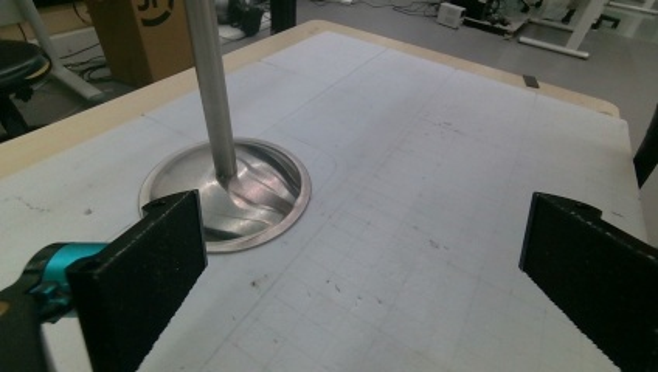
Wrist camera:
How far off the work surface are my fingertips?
I'd estimate 5.3 inches.

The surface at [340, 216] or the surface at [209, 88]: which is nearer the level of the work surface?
The surface at [340, 216] is lower.

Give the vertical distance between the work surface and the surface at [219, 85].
It's 4.0 inches up.

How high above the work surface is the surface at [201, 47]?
Its height is 5.1 inches.

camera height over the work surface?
It's 8.5 inches up.

